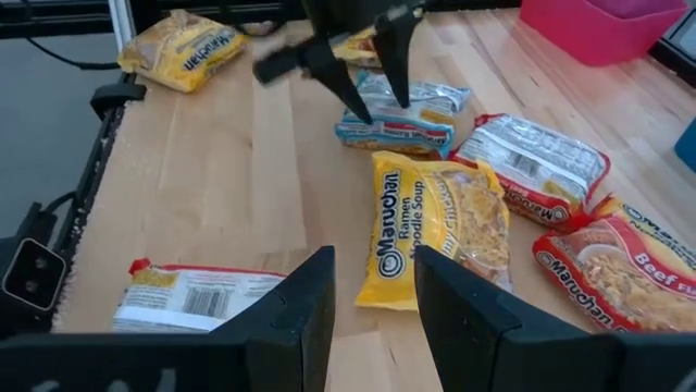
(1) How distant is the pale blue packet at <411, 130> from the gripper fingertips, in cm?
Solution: 25.7 cm
